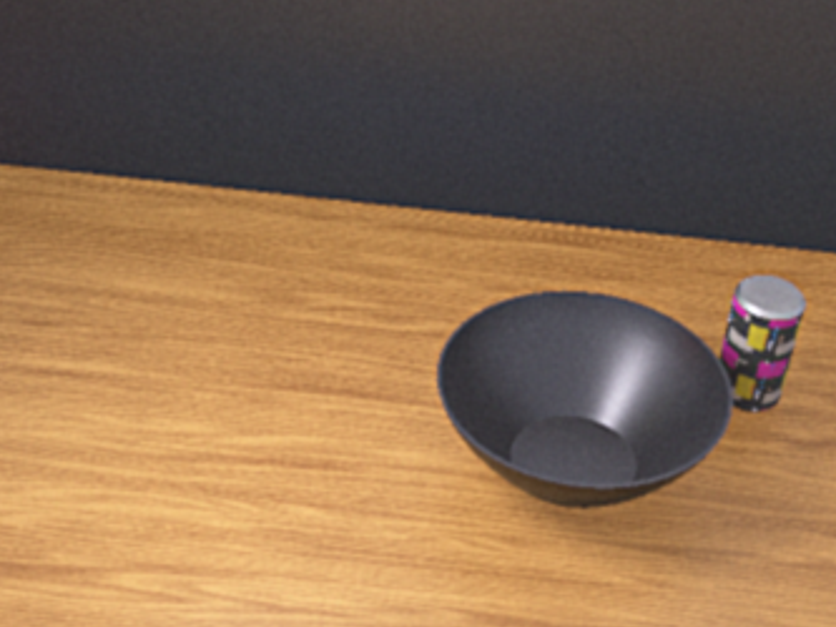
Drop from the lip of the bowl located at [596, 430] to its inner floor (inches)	4
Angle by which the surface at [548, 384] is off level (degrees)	49
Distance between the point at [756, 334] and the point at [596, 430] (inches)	7
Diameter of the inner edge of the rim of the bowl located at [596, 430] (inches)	10
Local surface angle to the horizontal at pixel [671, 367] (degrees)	57
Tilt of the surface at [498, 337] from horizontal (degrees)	59
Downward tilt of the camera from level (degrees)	38
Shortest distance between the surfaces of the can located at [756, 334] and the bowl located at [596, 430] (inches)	2
